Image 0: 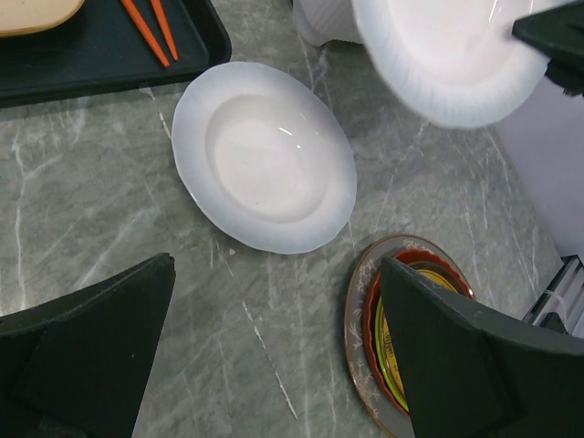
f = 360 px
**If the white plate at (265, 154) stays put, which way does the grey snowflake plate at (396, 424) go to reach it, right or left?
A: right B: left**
B

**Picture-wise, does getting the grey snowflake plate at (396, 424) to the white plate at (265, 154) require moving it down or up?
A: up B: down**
A

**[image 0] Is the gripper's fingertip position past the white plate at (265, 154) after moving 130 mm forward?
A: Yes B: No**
B

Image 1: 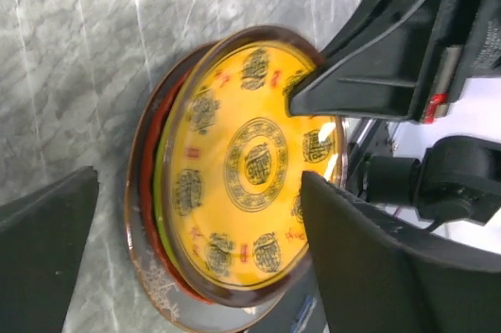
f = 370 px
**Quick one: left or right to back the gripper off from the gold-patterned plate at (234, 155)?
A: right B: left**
B

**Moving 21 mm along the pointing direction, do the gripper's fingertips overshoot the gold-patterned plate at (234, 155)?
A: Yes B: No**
B

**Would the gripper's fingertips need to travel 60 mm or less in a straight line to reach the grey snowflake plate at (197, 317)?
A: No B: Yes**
A

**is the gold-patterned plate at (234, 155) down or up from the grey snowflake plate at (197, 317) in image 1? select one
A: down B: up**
B

